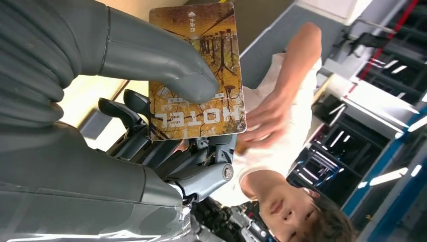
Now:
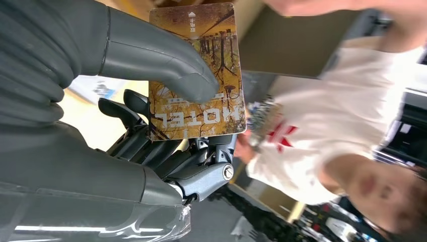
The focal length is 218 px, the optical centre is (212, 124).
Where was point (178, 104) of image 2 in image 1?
moved
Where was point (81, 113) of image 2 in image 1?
out of view
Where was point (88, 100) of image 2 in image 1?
out of view
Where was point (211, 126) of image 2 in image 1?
moved
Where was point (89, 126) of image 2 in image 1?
out of view
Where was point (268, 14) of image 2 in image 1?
out of view
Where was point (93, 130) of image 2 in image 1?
out of view
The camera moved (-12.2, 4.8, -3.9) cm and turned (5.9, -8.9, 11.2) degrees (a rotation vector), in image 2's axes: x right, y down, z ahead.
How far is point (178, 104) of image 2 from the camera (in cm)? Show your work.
Match in image 1: it moved, so can't triangulate
Estimated depth ≈ 12.8 cm
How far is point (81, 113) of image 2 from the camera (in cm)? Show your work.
Match in image 1: out of view, so can't triangulate
Estimated depth ≈ 31.5 cm
